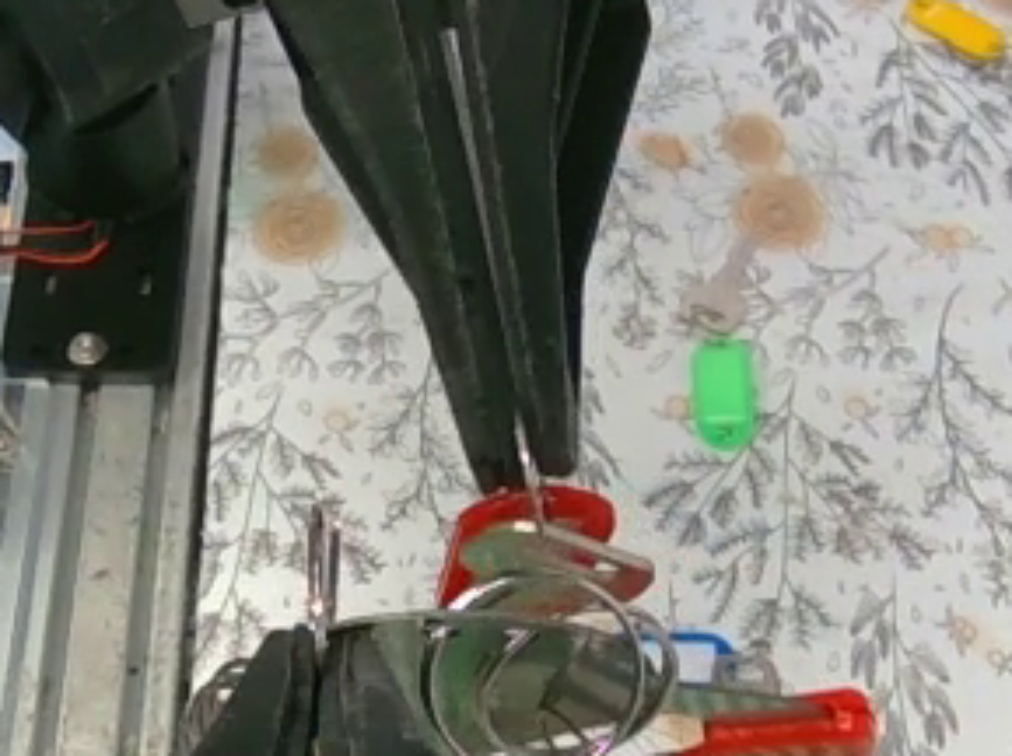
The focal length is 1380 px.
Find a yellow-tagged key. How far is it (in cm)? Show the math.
Pixel: (936, 15)
Edges: (912, 1), (1002, 55)
Span in the image = √((1002 - 912)² + (55 - 1)²) = 105 px
True span ≈ 4.7 cm
Distance from the camera = focal length · true span / span in the image = 1380 · 4.7 / 105 = 61.8 cm
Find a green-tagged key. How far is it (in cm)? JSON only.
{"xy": [726, 404], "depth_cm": 53.0}
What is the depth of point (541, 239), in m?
0.166
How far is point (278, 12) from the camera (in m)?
0.160
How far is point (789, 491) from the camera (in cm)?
51.7
